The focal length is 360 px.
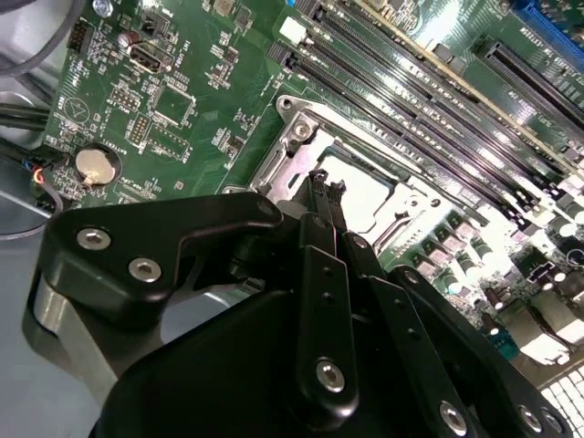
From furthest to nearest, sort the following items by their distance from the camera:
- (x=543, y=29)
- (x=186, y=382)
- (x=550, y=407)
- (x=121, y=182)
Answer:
(x=121, y=182) → (x=543, y=29) → (x=550, y=407) → (x=186, y=382)

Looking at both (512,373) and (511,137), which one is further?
(511,137)

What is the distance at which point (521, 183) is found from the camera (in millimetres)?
182

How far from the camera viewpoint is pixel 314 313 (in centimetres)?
7.8

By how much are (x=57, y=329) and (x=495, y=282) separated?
0.225m

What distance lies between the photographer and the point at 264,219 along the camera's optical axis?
0.110 metres

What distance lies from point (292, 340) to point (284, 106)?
0.126 m

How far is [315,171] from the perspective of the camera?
0.542 ft

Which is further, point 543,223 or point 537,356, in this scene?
point 537,356

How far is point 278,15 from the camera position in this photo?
15.2 cm

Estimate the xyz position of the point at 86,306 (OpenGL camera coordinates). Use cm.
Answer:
(-4.0, -1.8, -7.0)

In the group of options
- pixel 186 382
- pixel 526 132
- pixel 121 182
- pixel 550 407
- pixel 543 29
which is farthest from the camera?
pixel 121 182

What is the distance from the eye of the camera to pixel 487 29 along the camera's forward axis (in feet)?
0.498

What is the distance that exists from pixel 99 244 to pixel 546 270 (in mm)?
222

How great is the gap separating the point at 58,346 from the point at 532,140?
19.9 centimetres

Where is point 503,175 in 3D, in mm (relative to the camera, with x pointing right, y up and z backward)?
(106, 20, -179)

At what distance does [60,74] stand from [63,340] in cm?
14.4

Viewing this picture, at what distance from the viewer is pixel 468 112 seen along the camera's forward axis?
0.544ft

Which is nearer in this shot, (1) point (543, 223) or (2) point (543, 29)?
(2) point (543, 29)

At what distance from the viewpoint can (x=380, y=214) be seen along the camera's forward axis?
0.189 metres

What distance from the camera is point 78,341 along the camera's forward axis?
0.070m

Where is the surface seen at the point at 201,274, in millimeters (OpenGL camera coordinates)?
(-26, -17, -104)

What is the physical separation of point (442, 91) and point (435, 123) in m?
0.015
